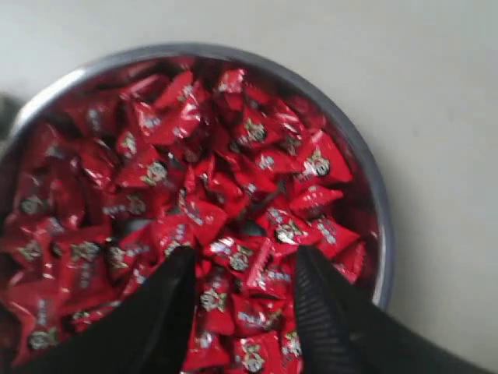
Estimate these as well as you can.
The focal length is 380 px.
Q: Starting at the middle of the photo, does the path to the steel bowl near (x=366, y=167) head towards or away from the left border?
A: Away from
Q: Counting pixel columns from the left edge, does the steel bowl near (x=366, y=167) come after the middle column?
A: Yes
